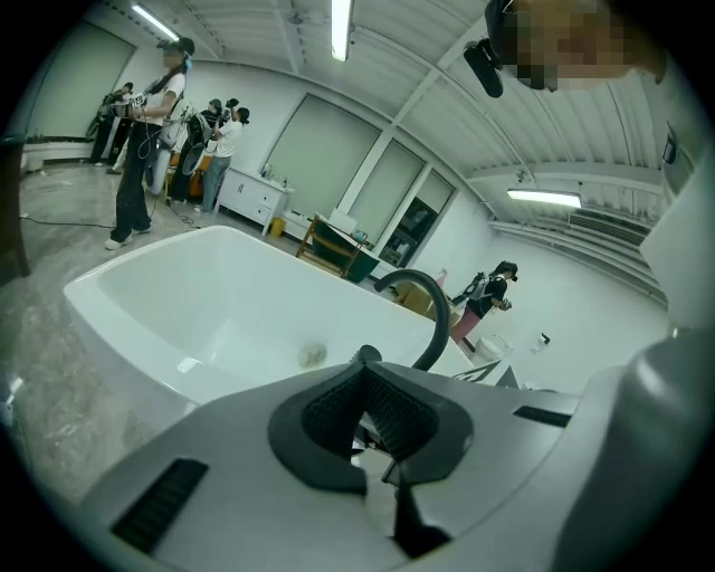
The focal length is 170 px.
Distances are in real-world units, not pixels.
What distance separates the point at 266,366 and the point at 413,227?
10.730 feet

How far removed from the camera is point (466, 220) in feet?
10.160

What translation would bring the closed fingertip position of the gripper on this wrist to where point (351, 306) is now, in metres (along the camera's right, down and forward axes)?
(-0.052, 0.066, 0.777)

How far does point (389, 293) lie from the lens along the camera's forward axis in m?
3.180

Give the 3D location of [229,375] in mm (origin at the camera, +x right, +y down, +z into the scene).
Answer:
(-566, 400, 574)

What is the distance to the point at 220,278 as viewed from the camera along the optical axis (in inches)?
26.31

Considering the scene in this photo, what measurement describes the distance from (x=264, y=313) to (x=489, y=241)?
14.911 ft

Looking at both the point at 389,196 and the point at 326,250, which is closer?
the point at 326,250

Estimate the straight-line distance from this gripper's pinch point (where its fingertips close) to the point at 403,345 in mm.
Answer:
1007

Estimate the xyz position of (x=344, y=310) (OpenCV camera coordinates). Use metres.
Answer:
(-0.079, 0.136, 0.881)

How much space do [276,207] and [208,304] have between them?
211.5cm

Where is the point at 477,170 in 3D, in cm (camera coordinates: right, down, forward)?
(208.2, -201.6, 228.2)

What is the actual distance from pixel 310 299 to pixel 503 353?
2794 millimetres

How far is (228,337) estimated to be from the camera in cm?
68.0

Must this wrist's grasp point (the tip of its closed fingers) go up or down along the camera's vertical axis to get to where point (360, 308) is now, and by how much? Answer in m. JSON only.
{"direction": "down", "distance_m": 0.080}

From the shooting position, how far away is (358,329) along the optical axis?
920 millimetres

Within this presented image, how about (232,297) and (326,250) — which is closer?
(232,297)

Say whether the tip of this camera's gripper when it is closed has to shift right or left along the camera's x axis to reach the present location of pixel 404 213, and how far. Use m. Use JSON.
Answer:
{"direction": "right", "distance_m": 0.859}

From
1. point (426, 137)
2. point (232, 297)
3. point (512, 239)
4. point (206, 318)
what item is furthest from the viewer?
point (512, 239)

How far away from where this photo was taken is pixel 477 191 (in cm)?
264.6

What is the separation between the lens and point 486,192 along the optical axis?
2622mm

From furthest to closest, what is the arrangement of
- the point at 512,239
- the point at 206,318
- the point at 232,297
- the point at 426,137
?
the point at 512,239 > the point at 426,137 > the point at 232,297 > the point at 206,318

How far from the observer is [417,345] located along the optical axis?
1042 mm

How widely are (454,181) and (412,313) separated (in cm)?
321.1

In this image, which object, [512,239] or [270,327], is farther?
[512,239]

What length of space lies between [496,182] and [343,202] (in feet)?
8.983

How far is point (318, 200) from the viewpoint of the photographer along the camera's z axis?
275.0 cm
